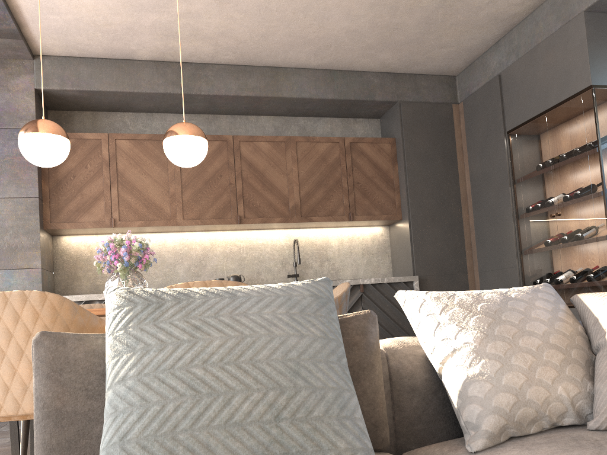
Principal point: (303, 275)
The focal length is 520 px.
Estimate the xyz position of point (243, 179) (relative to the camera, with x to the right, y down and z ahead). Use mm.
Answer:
(-572, -925, 5029)

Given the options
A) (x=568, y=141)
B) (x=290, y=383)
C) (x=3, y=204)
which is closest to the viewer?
(x=290, y=383)

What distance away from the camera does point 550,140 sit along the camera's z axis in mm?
4283

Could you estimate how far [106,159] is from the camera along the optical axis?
4.72 metres

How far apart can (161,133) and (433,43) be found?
2.73 m

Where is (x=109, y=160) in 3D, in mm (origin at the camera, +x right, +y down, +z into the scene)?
(-1749, -1036, 4730)

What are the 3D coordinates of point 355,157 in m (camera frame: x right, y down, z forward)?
(0.53, -1.20, 5.33)

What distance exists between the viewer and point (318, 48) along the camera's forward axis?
4762 millimetres

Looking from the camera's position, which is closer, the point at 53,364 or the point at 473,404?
the point at 53,364

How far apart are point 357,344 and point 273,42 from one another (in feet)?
13.2

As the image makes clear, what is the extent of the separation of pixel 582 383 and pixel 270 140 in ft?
14.1

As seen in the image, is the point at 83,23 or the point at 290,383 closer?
the point at 290,383

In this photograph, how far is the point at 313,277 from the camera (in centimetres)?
548

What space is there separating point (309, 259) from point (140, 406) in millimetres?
4579

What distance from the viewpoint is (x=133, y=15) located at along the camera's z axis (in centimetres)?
405

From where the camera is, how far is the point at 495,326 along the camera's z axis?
4.28 feet

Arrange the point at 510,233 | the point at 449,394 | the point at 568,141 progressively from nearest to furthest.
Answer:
the point at 449,394 < the point at 568,141 < the point at 510,233

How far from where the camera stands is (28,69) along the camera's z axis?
4.49 meters

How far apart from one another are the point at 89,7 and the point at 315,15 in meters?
1.72

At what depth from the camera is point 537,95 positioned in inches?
172

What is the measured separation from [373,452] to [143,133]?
484 cm

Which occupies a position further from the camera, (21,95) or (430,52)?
(430,52)

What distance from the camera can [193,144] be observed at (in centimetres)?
273
